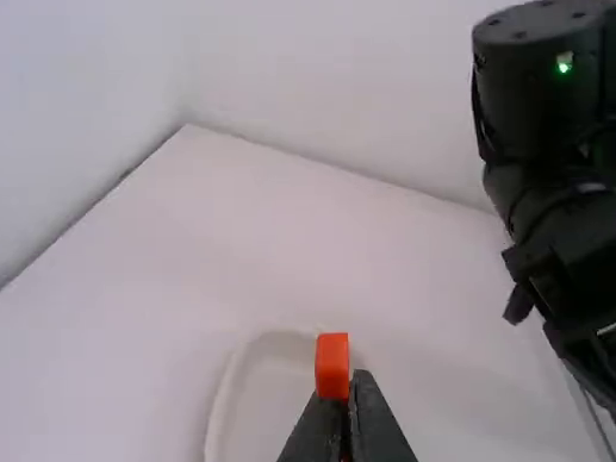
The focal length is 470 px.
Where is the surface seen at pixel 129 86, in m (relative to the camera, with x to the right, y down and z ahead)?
(-0.259, -0.211, 0.695)

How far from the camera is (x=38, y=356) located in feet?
1.46

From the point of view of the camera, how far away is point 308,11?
0.82 m

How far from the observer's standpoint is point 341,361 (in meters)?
0.08

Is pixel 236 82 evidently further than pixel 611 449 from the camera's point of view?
Yes

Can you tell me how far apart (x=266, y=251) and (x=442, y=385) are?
29.4 centimetres

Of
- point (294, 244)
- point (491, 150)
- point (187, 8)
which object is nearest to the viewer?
point (491, 150)

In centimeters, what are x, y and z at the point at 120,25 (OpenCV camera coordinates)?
(-24.5, -27.0, 62.7)

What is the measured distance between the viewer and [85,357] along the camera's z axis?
456 mm

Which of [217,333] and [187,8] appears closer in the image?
[217,333]

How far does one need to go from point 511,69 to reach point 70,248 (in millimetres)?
537

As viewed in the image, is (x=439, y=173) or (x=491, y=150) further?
(x=439, y=173)

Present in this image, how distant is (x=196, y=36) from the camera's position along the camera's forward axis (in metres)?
0.88

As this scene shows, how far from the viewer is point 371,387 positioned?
83 millimetres

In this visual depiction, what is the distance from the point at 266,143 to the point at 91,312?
0.55 metres

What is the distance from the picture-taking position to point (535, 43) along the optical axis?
0.19 metres

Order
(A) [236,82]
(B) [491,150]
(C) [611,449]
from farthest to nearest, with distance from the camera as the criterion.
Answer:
(A) [236,82]
(C) [611,449]
(B) [491,150]

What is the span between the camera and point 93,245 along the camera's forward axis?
0.59m

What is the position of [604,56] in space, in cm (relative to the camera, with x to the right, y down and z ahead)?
(13.4, -7.9, 19.8)

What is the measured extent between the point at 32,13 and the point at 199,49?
1.468ft

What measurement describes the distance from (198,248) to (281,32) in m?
0.45

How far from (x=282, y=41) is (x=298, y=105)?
0.12m

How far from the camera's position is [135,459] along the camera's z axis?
388 millimetres
